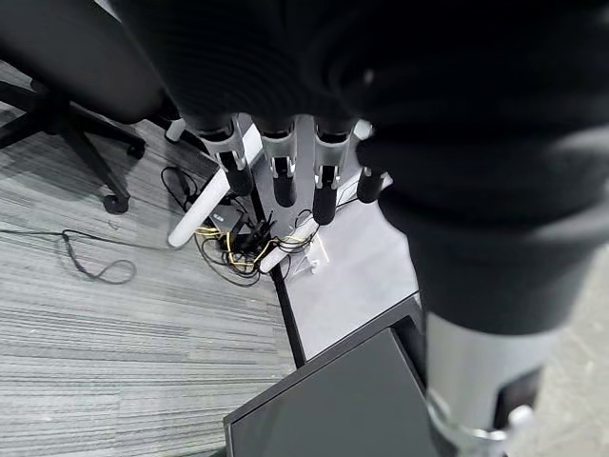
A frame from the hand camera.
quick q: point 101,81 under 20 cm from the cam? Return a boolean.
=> false
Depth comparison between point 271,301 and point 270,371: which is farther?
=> point 271,301
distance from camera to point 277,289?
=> 115.9 cm
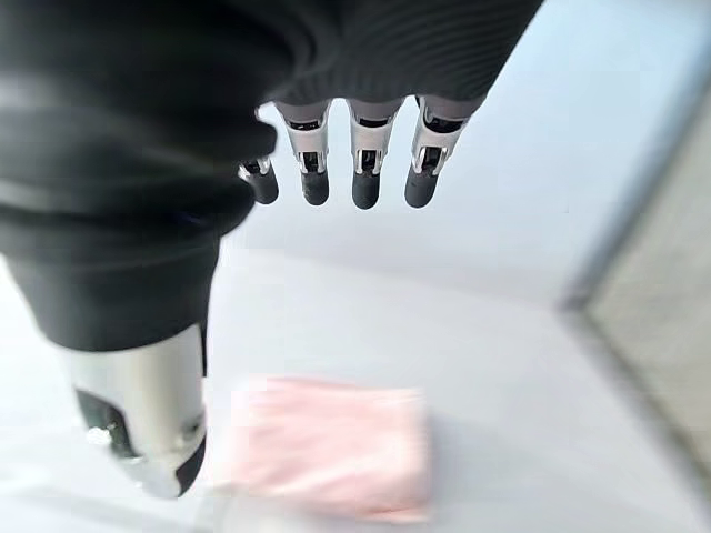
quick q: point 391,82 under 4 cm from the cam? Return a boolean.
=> false
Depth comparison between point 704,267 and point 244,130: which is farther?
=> point 704,267
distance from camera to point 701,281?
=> 76.2 cm
